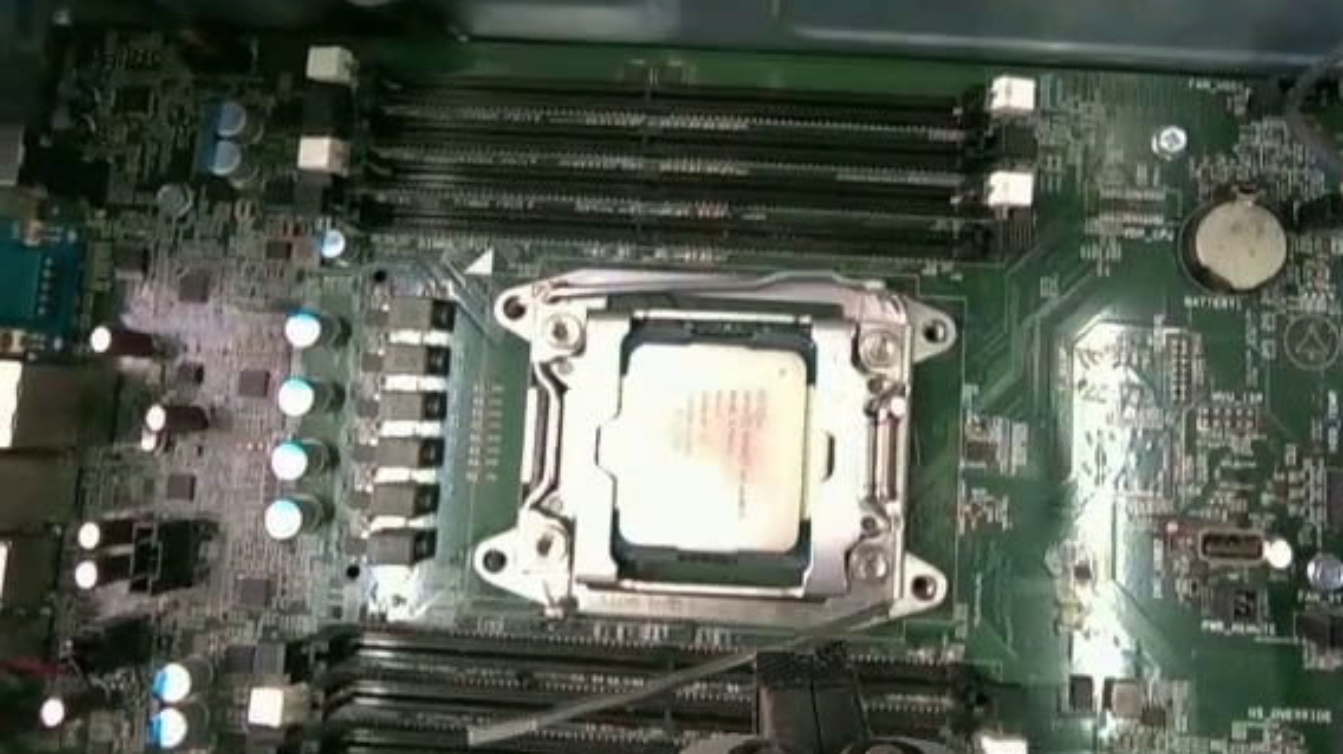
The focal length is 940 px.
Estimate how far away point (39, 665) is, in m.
0.200
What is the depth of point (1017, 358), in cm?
20.9
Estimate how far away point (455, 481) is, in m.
0.208
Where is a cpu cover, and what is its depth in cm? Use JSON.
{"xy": [549, 431], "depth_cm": 20.4}
